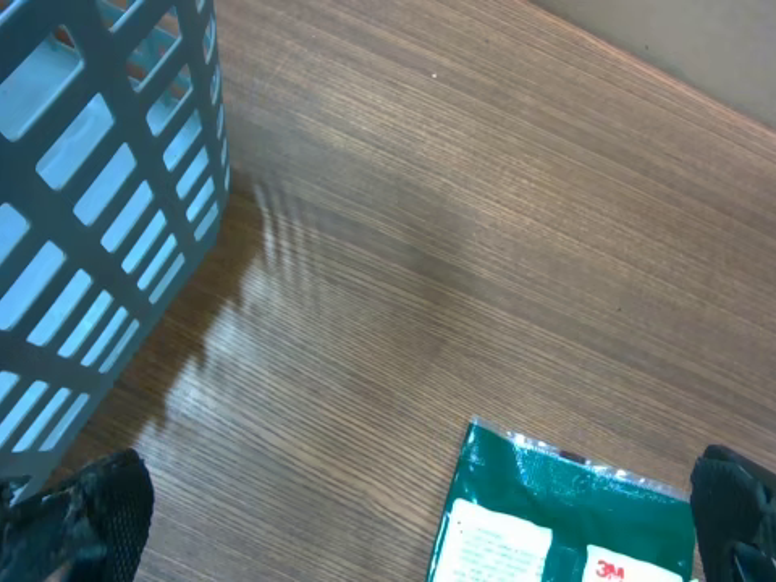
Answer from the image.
[request] how far is the grey plastic lattice basket at pixel (70,168) away from the gripper tips
[reply] About 0.129m.
